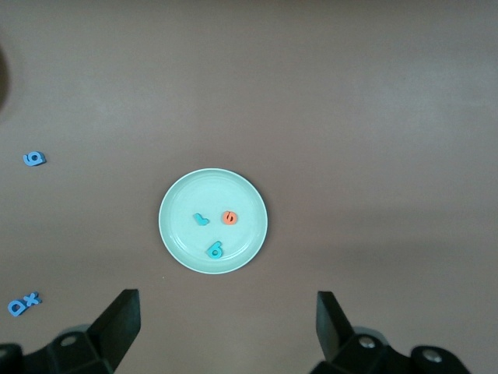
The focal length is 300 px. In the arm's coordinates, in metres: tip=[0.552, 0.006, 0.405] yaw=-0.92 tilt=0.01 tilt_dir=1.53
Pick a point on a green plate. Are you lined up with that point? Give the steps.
Green plate: at (243, 195)
Where the gripper would land: (245, 197)
Gap right in the picture ≈ -0.004 m
Gap up in the picture ≈ 0.002 m
Picture right, in the arm's axes = (cos(yaw), sin(yaw)) = (cos(-0.92), sin(-0.92)) = (0.606, -0.796)
Picture up, in the arm's axes = (-sin(yaw), cos(yaw)) = (0.796, 0.606)
Move = gap right × picture right + gap up × picture up = -0.004 × (0.606, -0.796) + 0.002 × (0.796, 0.606) = (-0.001, 0.004) m
New position = tip + move = (0.552, 0.006) + (-0.001, 0.004) = (0.551, 0.010) m
Length of the move = √((-0.001)² + 0.004²) = 0.004 m
Lined up (within 0.02 m)? 0.004 < 0.02, so yes
